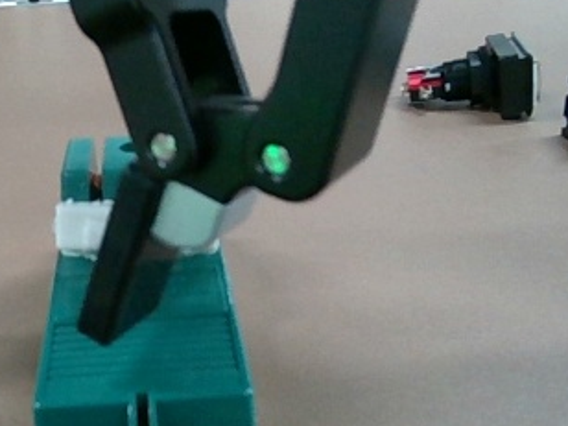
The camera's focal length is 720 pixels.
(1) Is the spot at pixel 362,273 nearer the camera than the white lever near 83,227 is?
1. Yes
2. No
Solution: 2
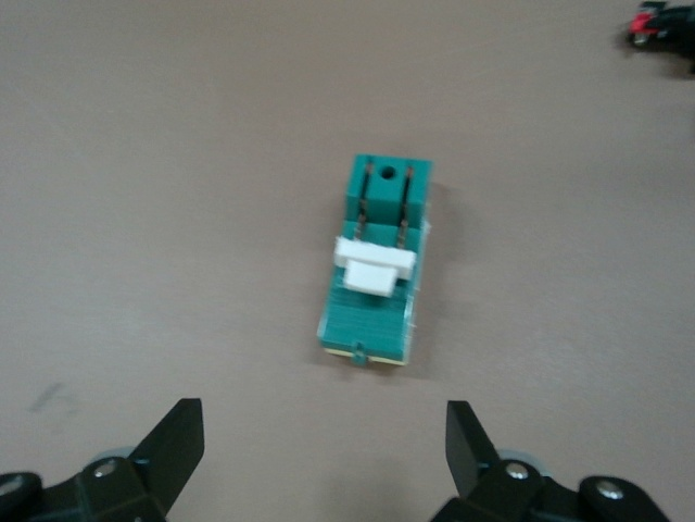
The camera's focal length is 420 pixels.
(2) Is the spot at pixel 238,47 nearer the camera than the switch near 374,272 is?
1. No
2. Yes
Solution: 1
